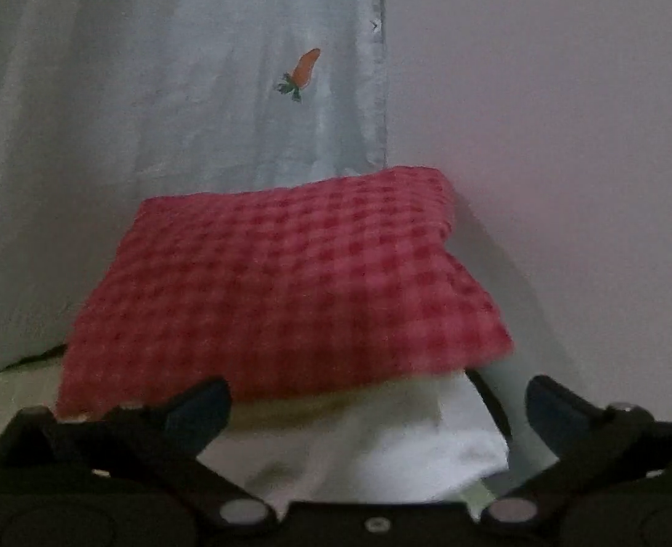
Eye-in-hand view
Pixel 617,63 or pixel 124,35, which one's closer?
The closer one is pixel 617,63.
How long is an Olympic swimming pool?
50 metres
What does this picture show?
A red checked cloth lies draped over something with white material beneath it, in front of a pale hanging fabric, with a dark gripper at the bottom edge.
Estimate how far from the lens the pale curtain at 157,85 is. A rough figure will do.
I'd say 343 mm.
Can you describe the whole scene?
A dark two-fingered gripper reaches in from the bottom of a dimly lit view towards a red checked cloth with white material showing below it. Behind it hangs a pale fabric with a small carrot design, and a plain surface fills the right side.
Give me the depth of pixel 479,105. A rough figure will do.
Somewhere near 287 mm.
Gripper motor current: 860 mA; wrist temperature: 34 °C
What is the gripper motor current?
860 mA
